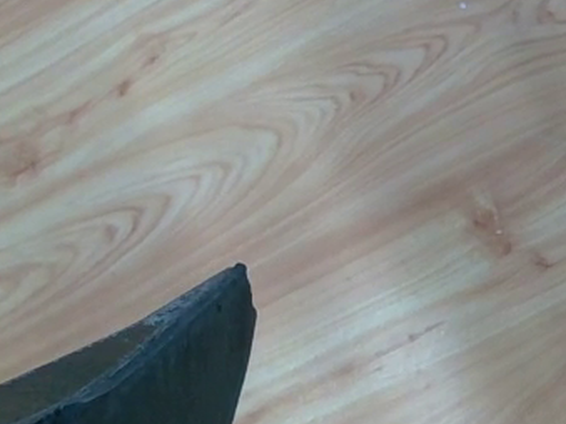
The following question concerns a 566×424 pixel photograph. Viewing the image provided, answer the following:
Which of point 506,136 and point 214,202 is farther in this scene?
point 214,202

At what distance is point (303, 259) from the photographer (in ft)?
1.255

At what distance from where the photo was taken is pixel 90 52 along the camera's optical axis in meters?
0.420

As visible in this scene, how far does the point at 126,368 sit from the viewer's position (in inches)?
3.90

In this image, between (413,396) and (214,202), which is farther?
(214,202)

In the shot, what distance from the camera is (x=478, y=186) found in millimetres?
359

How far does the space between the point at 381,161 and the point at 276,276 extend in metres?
0.081

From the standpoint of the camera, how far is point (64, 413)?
0.275 feet

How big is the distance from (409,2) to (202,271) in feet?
0.584

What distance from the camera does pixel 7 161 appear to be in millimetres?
430

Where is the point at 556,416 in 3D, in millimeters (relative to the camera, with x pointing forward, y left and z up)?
(343, -136, -103)

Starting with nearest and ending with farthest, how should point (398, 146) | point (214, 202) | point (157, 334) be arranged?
point (157, 334) < point (398, 146) < point (214, 202)

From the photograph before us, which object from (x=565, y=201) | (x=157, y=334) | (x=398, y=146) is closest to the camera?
(x=157, y=334)

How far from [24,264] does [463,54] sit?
0.854 feet

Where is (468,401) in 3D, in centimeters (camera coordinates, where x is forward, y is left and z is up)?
(35.6, -9.3, -9.6)

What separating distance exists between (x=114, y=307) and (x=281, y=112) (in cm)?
13.6

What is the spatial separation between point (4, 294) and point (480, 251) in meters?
0.256

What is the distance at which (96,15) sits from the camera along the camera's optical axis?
0.420 meters

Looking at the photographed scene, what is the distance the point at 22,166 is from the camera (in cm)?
42.7

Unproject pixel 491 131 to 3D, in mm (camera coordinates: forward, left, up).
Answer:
(358, -107, 42)

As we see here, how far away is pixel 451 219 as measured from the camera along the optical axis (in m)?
0.362

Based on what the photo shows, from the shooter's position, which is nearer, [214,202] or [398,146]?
[398,146]

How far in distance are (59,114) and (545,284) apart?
0.275 metres
